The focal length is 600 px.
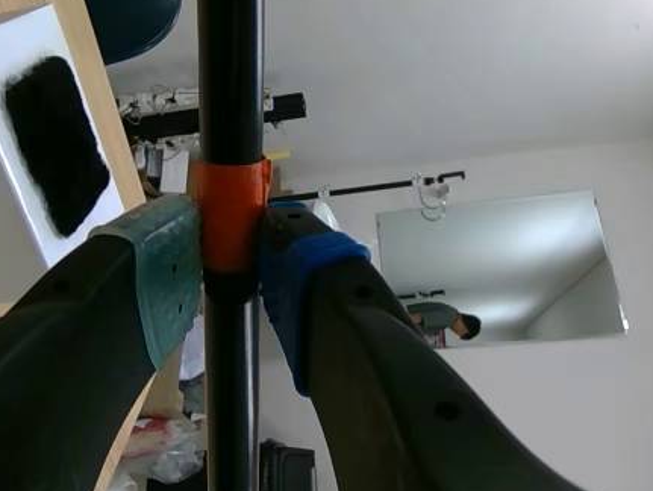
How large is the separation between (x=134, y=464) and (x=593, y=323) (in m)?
1.872

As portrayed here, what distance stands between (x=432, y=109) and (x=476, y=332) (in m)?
0.954

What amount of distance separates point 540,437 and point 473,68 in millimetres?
1438

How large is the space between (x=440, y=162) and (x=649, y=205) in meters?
0.894

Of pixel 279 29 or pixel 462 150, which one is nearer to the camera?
pixel 279 29

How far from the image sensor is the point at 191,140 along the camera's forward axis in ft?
6.905

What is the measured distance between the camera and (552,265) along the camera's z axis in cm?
260.0

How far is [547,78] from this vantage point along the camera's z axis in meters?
2.142

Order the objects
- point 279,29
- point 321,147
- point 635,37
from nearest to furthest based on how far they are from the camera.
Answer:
point 279,29 < point 635,37 < point 321,147

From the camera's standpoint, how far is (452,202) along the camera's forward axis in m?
2.683

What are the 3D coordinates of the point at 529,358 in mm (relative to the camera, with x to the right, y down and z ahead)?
(819, 454, 2494)

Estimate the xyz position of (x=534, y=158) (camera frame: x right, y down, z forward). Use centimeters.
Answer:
(92.0, -39.1, 268.1)

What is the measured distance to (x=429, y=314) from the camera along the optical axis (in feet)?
8.607

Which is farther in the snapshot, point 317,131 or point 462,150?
point 462,150

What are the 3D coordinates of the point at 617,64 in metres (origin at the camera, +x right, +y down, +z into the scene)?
(1.022, -0.638, 2.104)

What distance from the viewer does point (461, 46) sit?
192.8cm

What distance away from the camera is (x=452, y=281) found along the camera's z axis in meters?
2.640

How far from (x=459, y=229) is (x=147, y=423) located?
151.2 centimetres

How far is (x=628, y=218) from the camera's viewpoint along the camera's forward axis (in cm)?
259.5

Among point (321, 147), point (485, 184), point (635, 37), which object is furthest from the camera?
point (485, 184)

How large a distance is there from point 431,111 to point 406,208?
53.2 centimetres

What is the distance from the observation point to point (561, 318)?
2.554 meters

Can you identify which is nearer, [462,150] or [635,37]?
[635,37]
